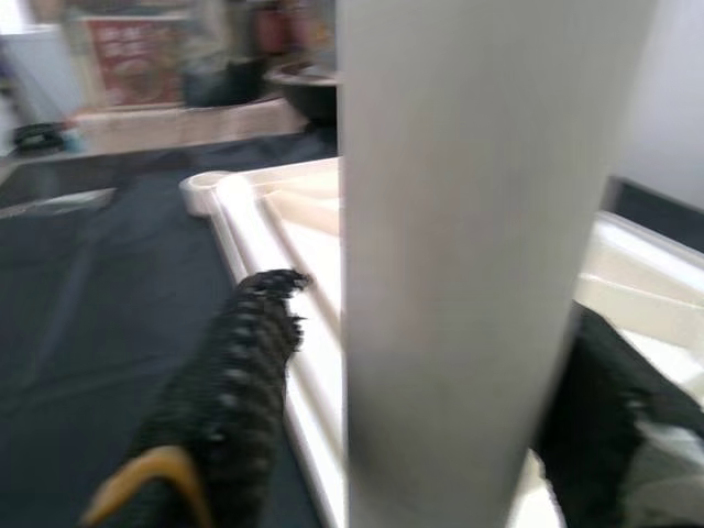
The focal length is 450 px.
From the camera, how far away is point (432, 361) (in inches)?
2.46

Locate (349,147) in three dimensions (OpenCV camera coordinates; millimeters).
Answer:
(-2, -16, 63)

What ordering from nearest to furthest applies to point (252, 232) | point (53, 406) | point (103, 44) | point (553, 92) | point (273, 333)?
1. point (553, 92)
2. point (273, 333)
3. point (53, 406)
4. point (252, 232)
5. point (103, 44)

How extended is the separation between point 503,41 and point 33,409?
0.322 meters

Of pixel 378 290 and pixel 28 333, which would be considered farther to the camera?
pixel 28 333

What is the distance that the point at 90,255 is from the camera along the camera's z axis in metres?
0.408

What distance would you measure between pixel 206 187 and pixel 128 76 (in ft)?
2.192

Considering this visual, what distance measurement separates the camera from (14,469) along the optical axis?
0.232 m

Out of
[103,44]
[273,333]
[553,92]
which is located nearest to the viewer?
[553,92]

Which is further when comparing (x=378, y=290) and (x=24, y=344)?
(x=24, y=344)

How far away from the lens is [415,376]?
6.5 centimetres

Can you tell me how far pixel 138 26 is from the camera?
883 mm

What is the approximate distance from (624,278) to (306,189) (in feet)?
0.999

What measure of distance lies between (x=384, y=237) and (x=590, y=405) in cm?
3.8

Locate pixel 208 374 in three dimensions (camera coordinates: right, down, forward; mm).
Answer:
(-22, 16, 63)

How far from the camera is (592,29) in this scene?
4.9 centimetres

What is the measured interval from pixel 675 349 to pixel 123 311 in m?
0.383

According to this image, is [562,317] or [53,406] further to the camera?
[53,406]

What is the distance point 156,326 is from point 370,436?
29.7 centimetres

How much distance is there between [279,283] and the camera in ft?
0.295

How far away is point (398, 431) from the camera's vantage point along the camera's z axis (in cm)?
7.0

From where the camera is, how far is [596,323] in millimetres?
70

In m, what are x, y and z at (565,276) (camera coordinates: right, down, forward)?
(0.027, 0.002, 0.059)
